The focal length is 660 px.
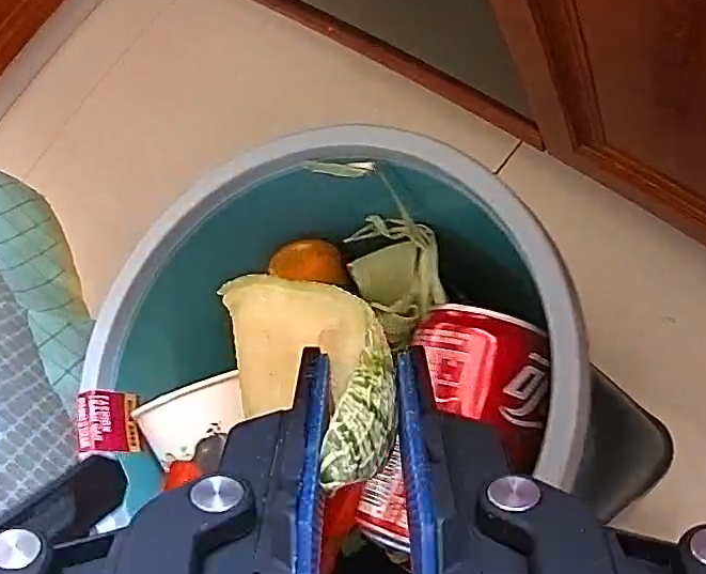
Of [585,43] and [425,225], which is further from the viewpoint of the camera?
[585,43]

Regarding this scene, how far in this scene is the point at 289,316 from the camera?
0.141 m

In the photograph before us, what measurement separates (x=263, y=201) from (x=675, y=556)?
283 mm

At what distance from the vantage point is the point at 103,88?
1.154 meters

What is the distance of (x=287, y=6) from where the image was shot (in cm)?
86.3

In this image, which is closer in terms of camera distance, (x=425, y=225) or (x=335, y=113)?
(x=425, y=225)

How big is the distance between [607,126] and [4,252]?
52.3cm

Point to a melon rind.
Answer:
(298,340)

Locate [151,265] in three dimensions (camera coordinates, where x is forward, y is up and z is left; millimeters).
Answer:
(326, 10, 103)

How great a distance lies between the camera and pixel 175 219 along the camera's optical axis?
32.3 centimetres

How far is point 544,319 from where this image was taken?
0.244 metres

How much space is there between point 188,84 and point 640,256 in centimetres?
76.7

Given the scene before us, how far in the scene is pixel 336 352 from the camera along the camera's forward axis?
132 millimetres

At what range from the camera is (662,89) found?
39.0 centimetres

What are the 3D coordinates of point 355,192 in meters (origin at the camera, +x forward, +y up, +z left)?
(0.317, 0.046, -0.001)

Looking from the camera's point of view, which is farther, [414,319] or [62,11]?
[62,11]

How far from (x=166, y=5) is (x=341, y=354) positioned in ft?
4.031

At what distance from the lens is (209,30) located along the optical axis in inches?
42.03
